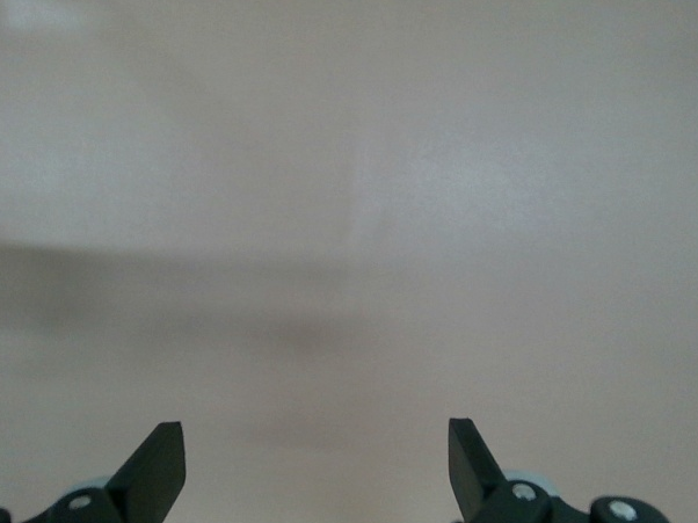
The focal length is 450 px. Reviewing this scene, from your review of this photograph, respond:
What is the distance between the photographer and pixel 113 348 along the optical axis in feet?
2.166

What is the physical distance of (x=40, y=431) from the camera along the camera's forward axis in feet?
2.224

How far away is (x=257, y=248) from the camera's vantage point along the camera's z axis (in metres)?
0.633

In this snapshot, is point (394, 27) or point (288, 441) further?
point (288, 441)

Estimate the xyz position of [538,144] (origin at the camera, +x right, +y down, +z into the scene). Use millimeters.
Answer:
(249, -154, 590)

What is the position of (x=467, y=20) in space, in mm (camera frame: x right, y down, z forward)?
(155, -315, 584)

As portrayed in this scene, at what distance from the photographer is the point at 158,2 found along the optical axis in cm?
61.7

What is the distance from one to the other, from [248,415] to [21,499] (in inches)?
15.49

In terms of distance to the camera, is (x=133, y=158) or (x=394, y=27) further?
(x=133, y=158)

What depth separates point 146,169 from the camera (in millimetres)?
637

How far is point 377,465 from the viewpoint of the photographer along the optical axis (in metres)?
0.642

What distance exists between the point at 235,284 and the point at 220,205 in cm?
11.4

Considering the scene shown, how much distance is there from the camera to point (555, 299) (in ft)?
1.979

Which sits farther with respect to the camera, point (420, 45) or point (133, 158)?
point (133, 158)

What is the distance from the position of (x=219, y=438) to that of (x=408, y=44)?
615mm

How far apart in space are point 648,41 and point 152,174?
68.2 cm

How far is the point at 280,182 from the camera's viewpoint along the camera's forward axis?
0.623m

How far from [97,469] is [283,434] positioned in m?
0.297

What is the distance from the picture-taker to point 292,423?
0.648m

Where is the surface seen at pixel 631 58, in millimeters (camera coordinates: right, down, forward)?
(360, -259, 570)

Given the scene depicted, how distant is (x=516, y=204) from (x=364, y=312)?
0.251 meters
